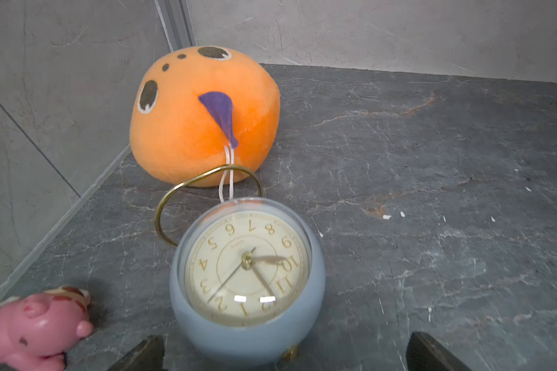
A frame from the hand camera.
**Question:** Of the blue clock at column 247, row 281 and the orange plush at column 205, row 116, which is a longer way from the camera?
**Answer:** The orange plush.

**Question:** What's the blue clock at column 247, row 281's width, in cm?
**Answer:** 8.0 centimetres.

